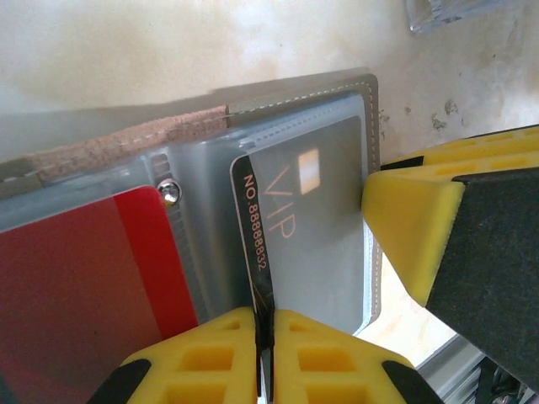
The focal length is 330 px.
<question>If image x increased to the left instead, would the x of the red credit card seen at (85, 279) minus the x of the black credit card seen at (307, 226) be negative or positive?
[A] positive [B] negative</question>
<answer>[A]</answer>
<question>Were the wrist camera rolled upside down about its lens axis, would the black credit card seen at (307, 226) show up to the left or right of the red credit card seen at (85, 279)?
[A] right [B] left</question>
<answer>[B]</answer>
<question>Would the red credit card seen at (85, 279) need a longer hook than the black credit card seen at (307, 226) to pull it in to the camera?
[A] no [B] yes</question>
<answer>[A]</answer>
